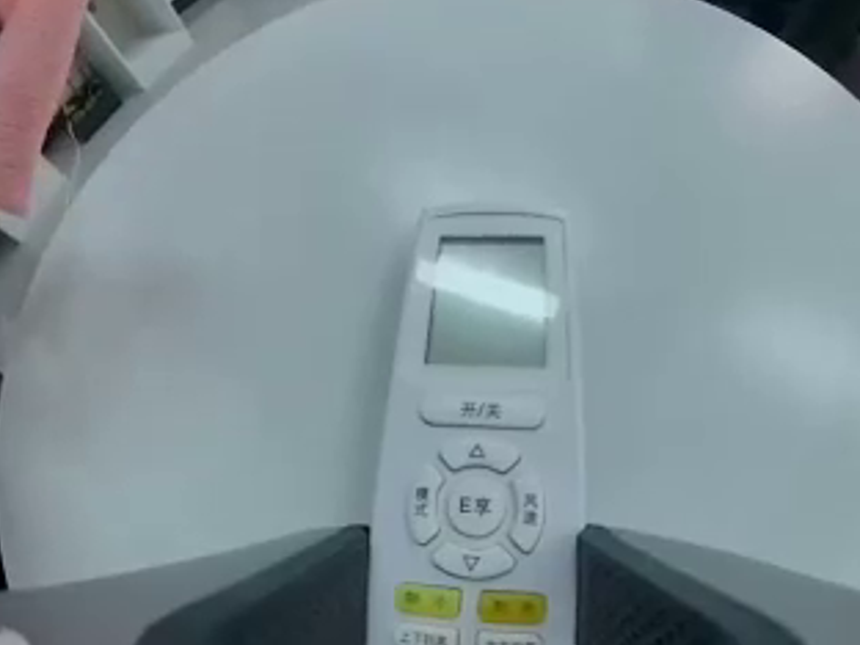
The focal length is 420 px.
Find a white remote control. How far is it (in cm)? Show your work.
Pixel: (478, 519)
Edge pixels: (380, 480), (580, 493)
Size in pixels = √((580 − 380)² + (493 − 480)²) = 200 px
Real size ≈ 5.6 cm
Depth = focal length × real size / size in pixels = 420 × 5.6 / 200 = 11.8 cm
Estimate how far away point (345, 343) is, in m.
0.159
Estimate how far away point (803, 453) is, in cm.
12.7
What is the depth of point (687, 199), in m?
0.167
